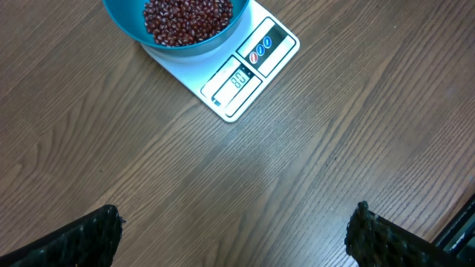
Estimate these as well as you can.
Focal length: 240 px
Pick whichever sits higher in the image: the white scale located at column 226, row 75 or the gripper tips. the white scale located at column 226, row 75
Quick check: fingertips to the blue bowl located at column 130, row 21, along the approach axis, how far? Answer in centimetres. approximately 24.3 centimetres
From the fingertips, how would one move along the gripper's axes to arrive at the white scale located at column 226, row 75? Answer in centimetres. left by 1.6 centimetres; up by 0.1 centimetres; forward by 25.4 centimetres
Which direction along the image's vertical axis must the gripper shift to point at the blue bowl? up
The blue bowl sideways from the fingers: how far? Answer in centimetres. left by 12.8 centimetres
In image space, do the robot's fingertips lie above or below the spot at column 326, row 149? below
